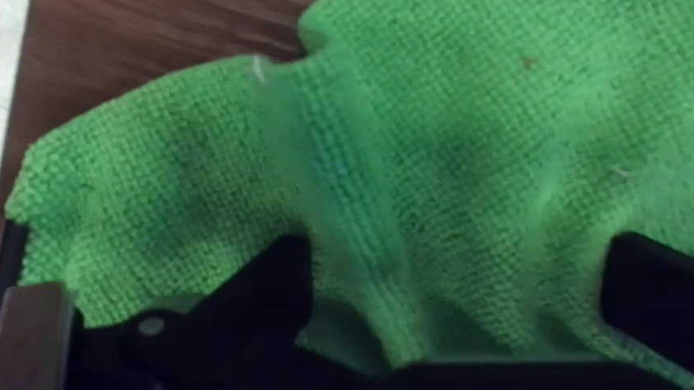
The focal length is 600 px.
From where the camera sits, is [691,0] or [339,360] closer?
[339,360]

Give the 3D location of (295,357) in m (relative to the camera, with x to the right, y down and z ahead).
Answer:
(-0.008, 0.024, 0.090)

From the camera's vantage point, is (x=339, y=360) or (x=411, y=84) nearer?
(x=339, y=360)

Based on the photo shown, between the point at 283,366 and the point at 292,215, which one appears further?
the point at 292,215

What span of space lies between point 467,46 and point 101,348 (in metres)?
0.10

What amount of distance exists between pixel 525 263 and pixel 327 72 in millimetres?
65

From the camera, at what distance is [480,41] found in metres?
0.14

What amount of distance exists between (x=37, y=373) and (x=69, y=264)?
0.198 feet

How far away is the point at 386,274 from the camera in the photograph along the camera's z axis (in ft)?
0.47

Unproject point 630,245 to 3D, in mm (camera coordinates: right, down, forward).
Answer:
(65, 12, 139)

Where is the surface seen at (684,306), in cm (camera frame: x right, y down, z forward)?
(7.1, 2.3, 12.8)

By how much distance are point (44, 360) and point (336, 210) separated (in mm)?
68

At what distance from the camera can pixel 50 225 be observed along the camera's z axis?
14.4 cm

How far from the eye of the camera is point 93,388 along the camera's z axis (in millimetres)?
93

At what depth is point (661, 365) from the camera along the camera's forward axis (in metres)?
0.14

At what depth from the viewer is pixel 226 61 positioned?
0.14 m

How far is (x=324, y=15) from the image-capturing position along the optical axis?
139mm

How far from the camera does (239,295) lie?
0.377ft

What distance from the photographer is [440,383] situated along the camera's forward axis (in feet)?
0.28
